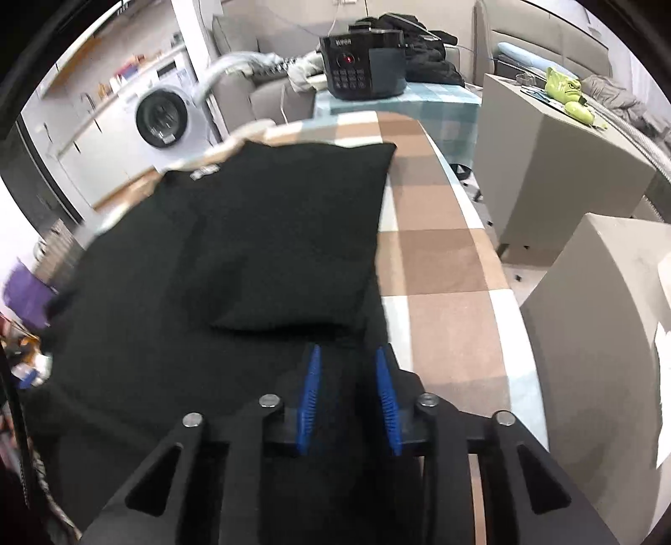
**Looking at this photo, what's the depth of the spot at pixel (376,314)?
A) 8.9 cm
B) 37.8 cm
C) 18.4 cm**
C)

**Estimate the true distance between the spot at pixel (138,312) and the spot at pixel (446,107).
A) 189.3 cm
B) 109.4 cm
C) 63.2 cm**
B)

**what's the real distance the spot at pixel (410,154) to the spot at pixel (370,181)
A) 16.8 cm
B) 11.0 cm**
B)

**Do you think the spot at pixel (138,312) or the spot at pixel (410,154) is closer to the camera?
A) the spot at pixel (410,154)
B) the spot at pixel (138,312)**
B)

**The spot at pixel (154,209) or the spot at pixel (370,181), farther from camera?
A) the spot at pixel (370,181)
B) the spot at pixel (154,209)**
B)

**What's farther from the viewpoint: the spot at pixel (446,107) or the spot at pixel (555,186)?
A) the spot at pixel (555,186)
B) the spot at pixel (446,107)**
B)

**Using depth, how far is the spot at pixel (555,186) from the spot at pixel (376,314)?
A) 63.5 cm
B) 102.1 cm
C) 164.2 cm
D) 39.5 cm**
A)

